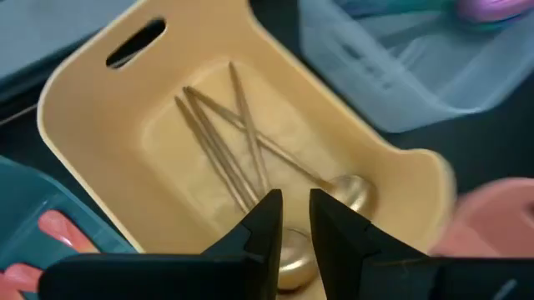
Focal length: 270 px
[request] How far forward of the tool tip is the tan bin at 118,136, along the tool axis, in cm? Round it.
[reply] 9 centimeters.
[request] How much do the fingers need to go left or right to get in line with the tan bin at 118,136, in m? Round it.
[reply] 0.12 meters left.
